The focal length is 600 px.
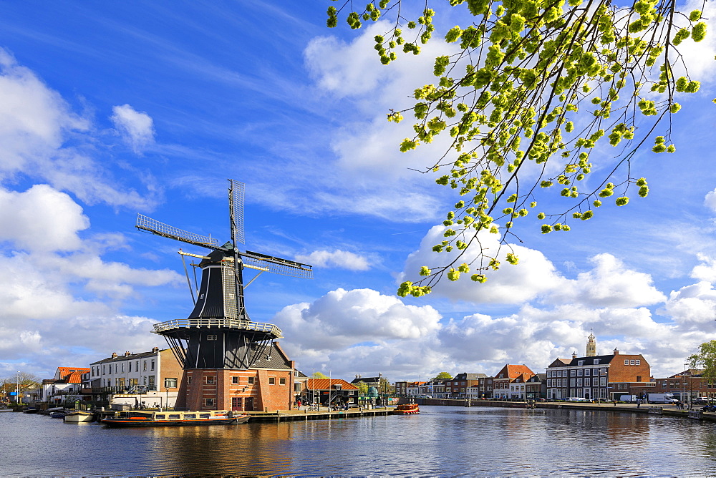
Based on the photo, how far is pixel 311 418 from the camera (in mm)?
67375

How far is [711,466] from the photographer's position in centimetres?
3097

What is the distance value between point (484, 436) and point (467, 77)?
149ft

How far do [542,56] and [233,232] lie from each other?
61.0 metres

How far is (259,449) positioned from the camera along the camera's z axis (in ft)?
120

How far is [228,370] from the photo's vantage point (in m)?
60.2

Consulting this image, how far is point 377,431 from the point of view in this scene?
52.6m

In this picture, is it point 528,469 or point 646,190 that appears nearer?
point 646,190

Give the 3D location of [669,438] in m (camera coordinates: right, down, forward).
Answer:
(24.07, 15.43, 46.47)

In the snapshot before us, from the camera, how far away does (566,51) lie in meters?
7.61

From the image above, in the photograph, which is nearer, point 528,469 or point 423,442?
point 528,469

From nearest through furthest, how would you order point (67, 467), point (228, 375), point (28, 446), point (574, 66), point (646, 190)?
1. point (574, 66)
2. point (646, 190)
3. point (67, 467)
4. point (28, 446)
5. point (228, 375)

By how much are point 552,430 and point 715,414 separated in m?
25.5

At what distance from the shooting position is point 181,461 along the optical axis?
3150cm

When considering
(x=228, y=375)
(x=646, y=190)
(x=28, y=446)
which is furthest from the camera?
(x=228, y=375)

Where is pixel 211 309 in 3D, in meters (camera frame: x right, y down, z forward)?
(-14.76, 7.11, 60.56)

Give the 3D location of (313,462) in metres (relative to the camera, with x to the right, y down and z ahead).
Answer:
(-2.30, 11.69, 31.39)

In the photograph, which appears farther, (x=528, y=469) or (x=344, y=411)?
(x=344, y=411)

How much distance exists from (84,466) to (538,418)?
60207 millimetres

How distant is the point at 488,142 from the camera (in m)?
8.83

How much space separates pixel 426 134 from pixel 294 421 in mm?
57200

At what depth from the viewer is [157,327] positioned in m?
60.2

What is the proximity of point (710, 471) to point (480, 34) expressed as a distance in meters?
30.4
